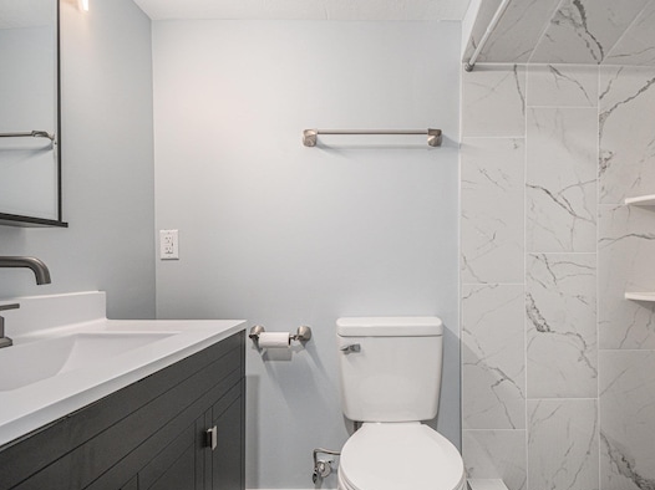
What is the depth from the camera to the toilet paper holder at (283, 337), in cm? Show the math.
Edges: (248, 336), (311, 336)
Real size parallel to the image plane ≈ 26.2 cm
Apparent size = 311 - 248 = 63 px
Focal length ≈ 400 px
Depth = focal length × real size / apparent size = 400 × 26.2 / 63 = 166.3 cm
